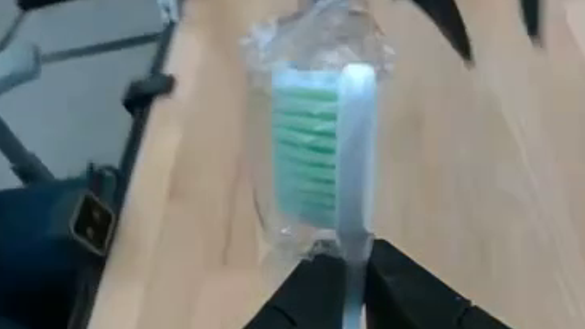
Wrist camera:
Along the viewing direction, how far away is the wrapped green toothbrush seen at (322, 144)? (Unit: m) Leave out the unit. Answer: 0.103
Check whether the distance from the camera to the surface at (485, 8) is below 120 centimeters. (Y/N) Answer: Y.
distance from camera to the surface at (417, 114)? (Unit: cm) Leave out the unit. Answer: 44.9
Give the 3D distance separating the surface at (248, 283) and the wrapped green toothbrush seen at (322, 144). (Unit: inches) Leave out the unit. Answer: 12.1
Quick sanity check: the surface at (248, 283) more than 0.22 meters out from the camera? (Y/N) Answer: Y.
